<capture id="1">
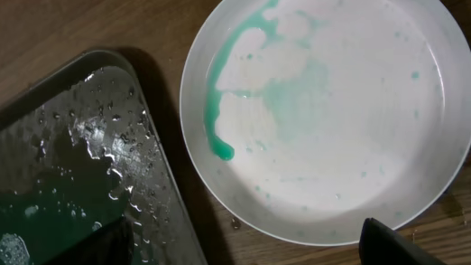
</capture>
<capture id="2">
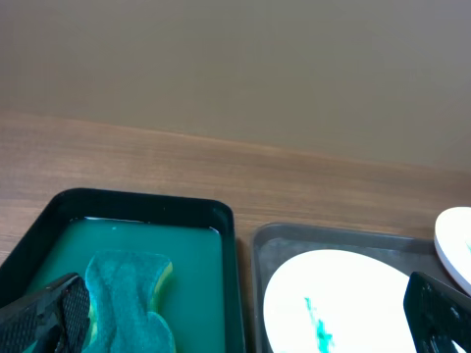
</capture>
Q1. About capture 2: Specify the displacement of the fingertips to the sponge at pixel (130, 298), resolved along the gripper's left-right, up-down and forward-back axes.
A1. left: 8.9 cm; down: 11.9 cm; forward: 10.7 cm

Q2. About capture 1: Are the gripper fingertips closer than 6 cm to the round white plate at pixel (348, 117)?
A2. no

